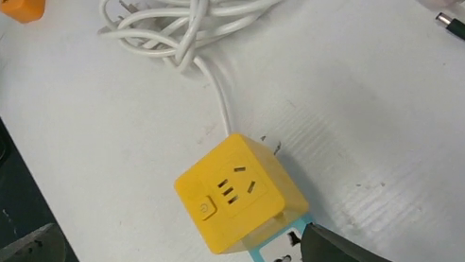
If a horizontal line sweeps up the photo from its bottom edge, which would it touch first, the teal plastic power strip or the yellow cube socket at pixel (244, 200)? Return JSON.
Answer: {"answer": "the teal plastic power strip"}
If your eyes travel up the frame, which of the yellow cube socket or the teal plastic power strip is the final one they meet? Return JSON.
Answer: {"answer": "the yellow cube socket"}
